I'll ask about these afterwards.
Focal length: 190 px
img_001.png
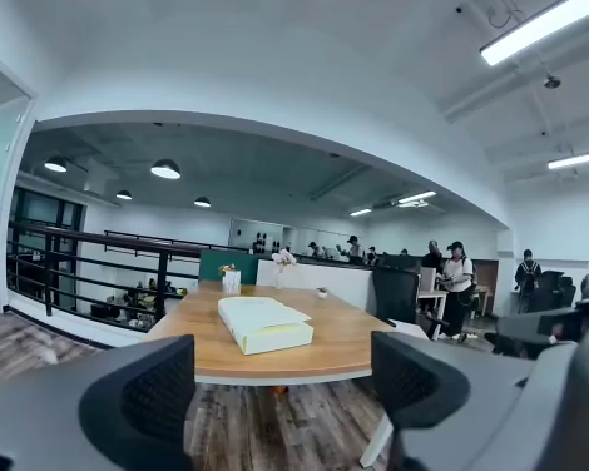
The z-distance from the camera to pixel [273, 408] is 1.00 m.
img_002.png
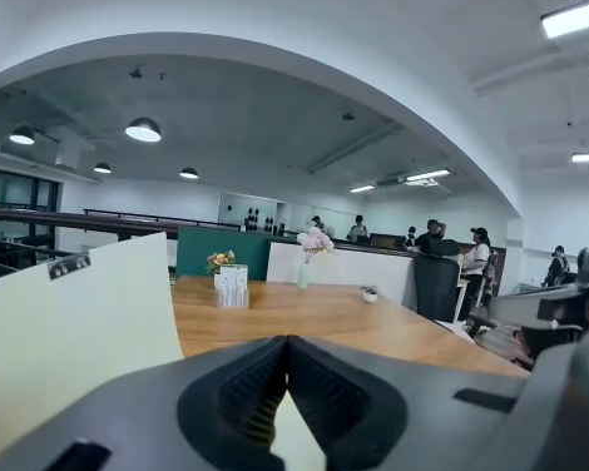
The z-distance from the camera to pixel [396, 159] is 4.46 m.
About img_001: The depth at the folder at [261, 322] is 0.51 m.
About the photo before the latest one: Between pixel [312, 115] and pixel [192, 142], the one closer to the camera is pixel [312, 115].
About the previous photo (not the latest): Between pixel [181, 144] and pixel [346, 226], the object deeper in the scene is pixel [346, 226].
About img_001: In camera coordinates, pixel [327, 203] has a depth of 6.38 m.
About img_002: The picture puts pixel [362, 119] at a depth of 3.33 m.
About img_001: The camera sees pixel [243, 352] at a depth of 0.46 m.
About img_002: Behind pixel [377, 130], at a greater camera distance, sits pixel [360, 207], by 2.81 m.
